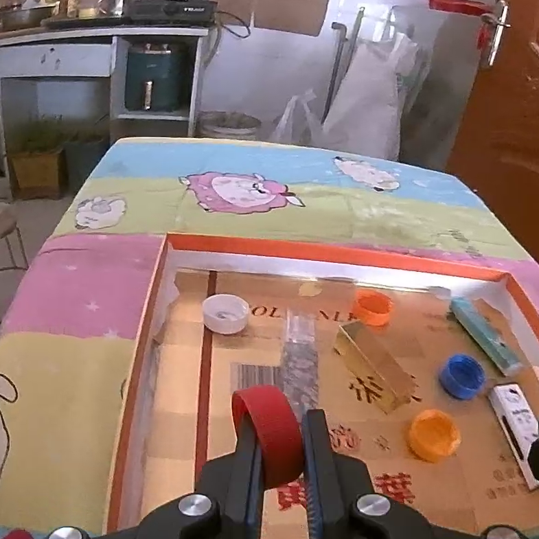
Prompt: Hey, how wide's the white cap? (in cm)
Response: About 3.1 cm.

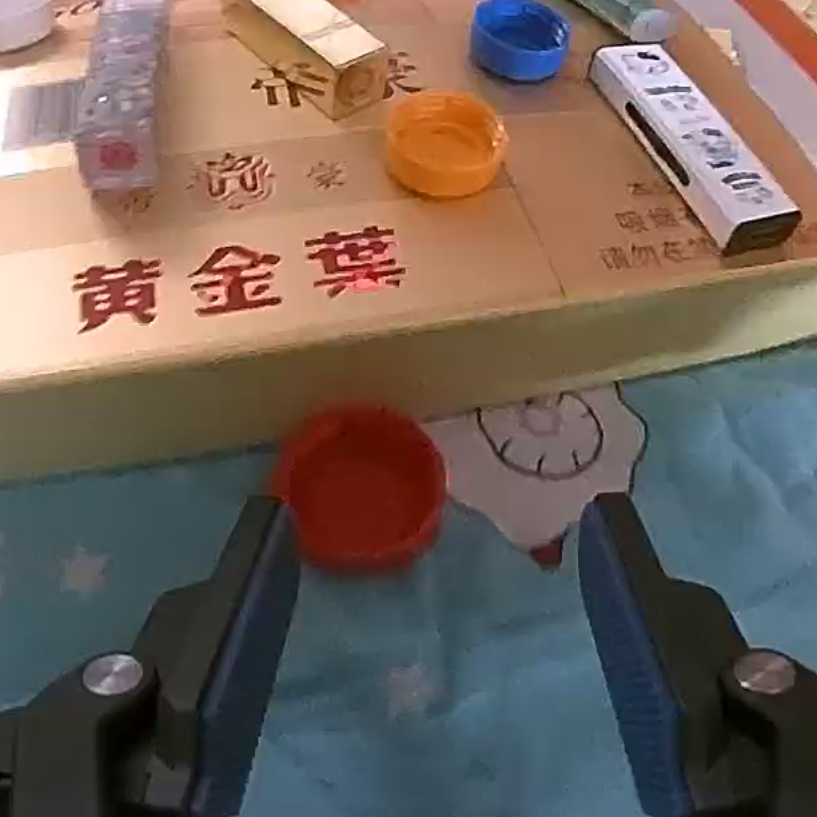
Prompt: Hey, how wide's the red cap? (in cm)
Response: About 3.1 cm.

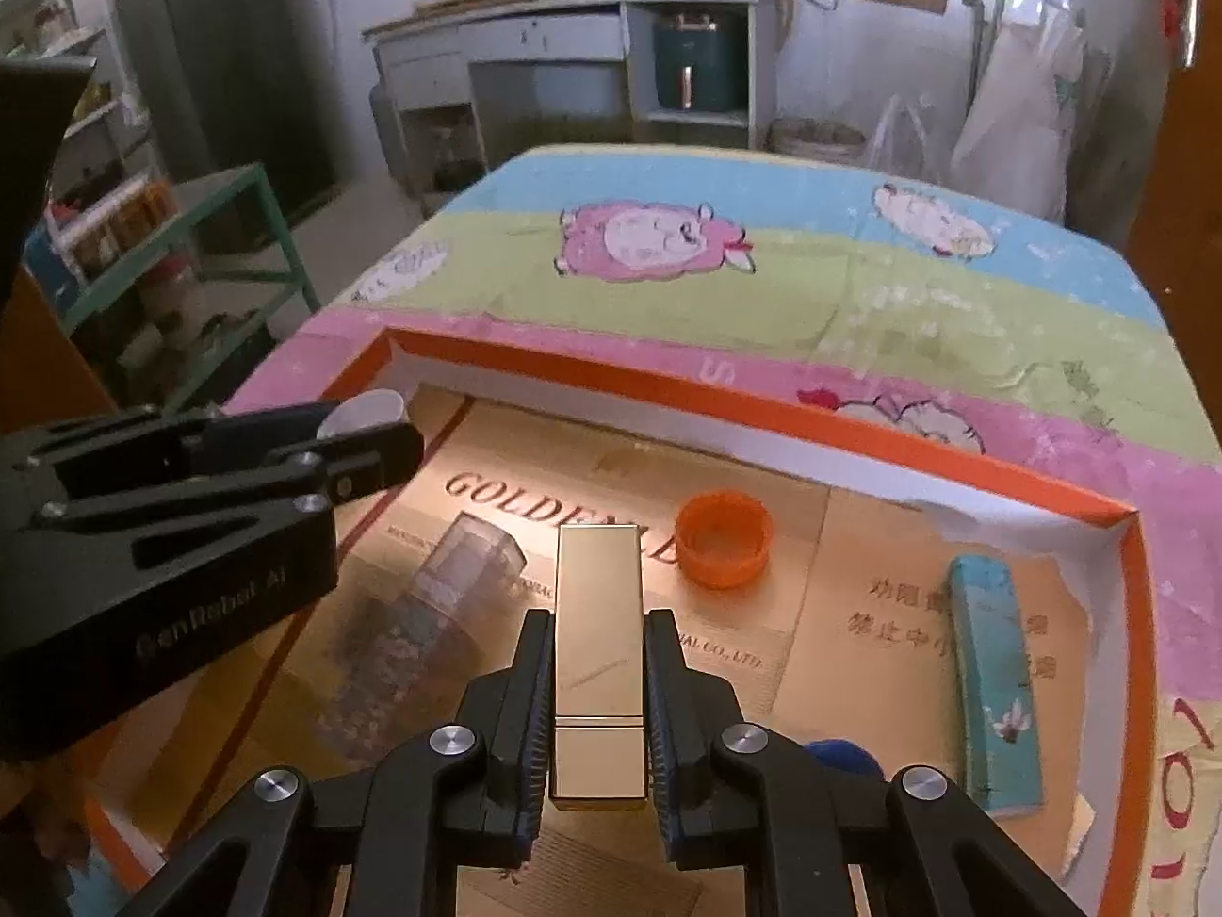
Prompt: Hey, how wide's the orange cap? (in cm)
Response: About 3.0 cm.

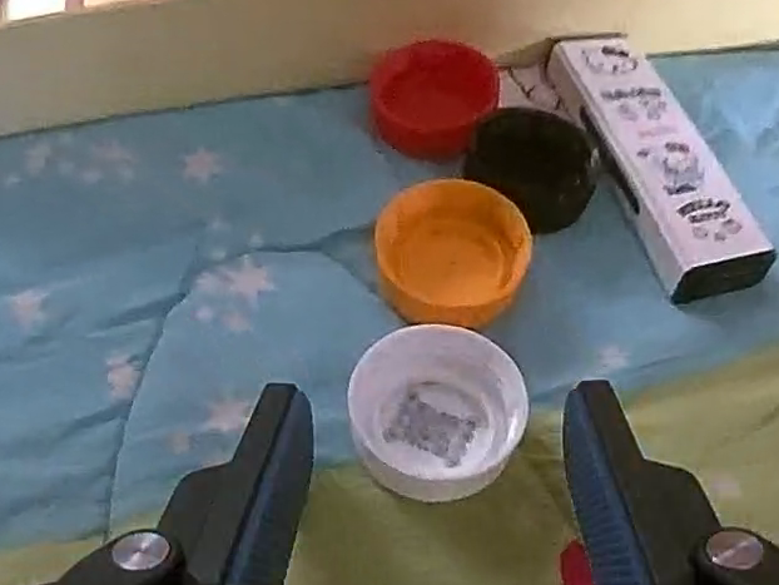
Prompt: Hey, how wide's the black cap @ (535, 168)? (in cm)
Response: About 3.0 cm.

